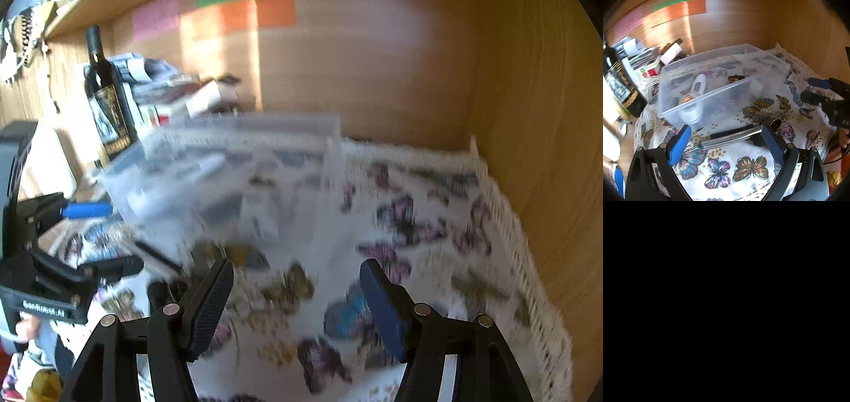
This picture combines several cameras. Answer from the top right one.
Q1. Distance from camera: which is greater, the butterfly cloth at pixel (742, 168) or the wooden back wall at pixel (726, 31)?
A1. the wooden back wall

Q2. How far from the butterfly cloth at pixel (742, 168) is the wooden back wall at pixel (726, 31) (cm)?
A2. 42.7cm

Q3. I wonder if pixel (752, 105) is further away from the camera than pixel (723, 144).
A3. yes

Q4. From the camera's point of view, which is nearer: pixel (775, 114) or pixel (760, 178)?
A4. pixel (760, 178)

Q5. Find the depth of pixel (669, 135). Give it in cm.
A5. 14.3cm

